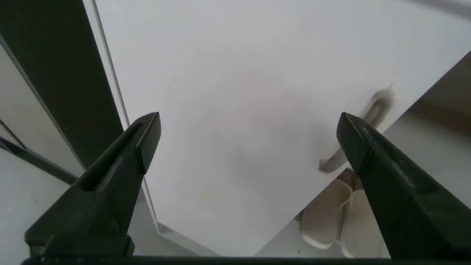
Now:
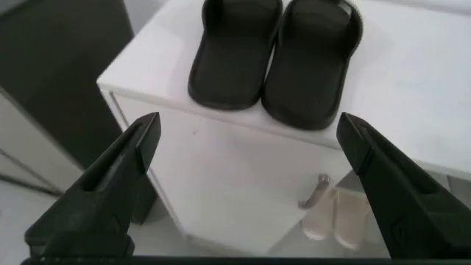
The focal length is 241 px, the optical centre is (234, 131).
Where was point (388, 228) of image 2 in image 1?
on the gripper
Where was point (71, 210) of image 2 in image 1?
on the gripper
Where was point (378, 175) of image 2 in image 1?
on the gripper
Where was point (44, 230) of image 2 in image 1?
on the gripper
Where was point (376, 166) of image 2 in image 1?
on the gripper
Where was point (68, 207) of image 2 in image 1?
on the gripper
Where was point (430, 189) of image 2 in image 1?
on the gripper
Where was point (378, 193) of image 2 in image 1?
on the gripper
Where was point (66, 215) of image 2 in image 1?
on the gripper
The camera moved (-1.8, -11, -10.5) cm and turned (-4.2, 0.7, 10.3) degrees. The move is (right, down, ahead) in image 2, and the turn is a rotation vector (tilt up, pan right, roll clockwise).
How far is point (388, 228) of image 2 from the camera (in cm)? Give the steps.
Same point in image 1: it moves with the camera, so can't triangulate
Estimated depth ≈ 8.9 cm
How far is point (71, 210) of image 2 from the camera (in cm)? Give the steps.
Same point in image 1: it moves with the camera, so can't triangulate
Estimated depth ≈ 6.8 cm
